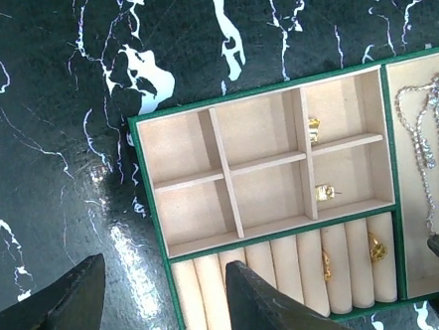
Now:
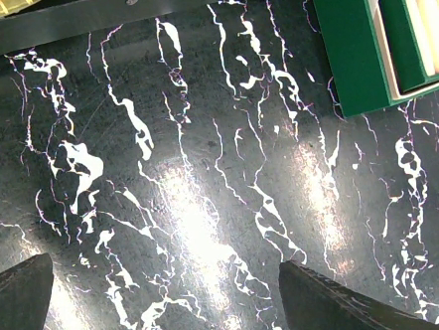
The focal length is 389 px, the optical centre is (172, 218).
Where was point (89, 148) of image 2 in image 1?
[158, 58]
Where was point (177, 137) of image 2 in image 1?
[279, 51]
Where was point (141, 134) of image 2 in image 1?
[230, 43]
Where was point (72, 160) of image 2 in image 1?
[133, 73]
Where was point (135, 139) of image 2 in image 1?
[221, 50]
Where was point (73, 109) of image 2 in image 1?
[140, 1]
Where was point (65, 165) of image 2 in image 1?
[124, 79]
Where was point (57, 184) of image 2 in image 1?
[112, 104]
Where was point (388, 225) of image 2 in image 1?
out of view
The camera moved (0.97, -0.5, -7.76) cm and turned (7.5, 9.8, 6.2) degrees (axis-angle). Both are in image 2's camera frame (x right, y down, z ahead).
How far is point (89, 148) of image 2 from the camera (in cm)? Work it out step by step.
In image 1: (158, 58)
Lens distortion: small
Corrected for the turn = (158, 58) rotated by (-7.5, -9.8, -6.2) degrees = (78, 118)
Disparity in y = 118 - 148 = -30 px
Pixels from centre = 118 - 218 = -100 px
Depth = (focal length * move down - pixels from centre * move ahead) / disparity = (389 * (-0.5) - (-100) * (-7.76)) / (-30) = (-194.5 - 776) / (-30) = -970.5 / (-30) = 32.4 cm
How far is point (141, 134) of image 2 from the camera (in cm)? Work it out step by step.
In image 1: (230, 43)
Lens distortion: small
Corrected for the turn = (230, 43) rotated by (-7.5, -9.8, -6.2) degrees = (146, 101)
Disparity in y = 101 - 134 = -33 px
Pixels from centre = 101 - 218 = -117 px
Depth = (focal length * move down - pixels from centre * move ahead) / disparity = (389 * (-0.5) - (-117) * (-7.76)) / (-33) = (-194.5 - 907.92) / (-33) = -1102.42 / (-33) = 33.4 cm
